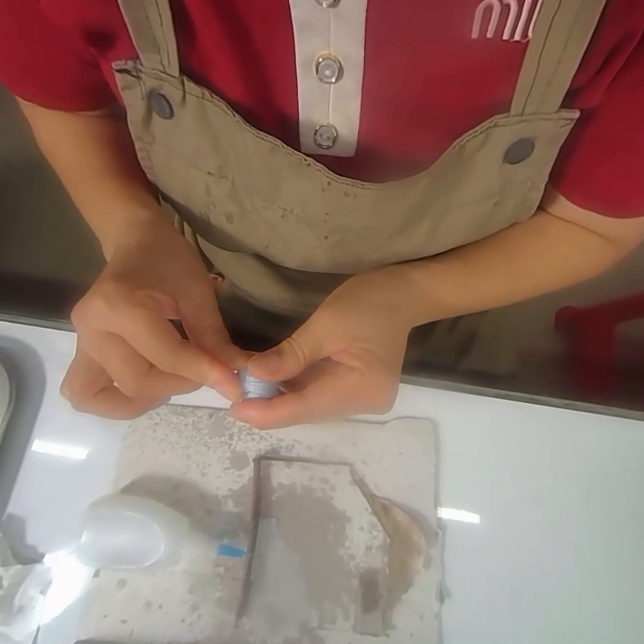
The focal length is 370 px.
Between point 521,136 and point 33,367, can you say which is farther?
point 33,367

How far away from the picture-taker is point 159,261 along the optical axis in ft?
0.69

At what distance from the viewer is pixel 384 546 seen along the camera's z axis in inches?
9.96

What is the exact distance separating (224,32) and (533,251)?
9.17 inches

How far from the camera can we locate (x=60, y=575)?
25.9 cm

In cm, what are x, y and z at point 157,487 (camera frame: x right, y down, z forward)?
(-12.1, 12.1, 27.3)

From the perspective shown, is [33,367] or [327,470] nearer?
[327,470]

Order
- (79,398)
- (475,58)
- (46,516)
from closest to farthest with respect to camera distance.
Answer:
1. (475,58)
2. (79,398)
3. (46,516)

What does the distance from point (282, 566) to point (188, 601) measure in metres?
0.07

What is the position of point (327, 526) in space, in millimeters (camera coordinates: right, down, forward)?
(4, 142, 259)

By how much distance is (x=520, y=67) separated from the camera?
16.1 cm

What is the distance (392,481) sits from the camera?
26.6 cm

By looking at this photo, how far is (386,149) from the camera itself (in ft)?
0.68

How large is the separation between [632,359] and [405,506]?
2.745 feet

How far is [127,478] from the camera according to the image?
27.5 centimetres

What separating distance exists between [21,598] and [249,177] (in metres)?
0.32

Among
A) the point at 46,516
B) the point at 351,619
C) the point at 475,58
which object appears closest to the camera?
the point at 475,58

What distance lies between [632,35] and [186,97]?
0.19m

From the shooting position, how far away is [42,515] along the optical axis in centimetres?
27.2

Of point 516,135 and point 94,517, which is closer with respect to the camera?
point 516,135

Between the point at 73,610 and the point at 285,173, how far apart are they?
316mm

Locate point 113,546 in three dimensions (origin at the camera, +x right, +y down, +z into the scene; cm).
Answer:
(-13.3, 14.3, 23.9)

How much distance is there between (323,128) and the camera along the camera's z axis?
0.678 ft
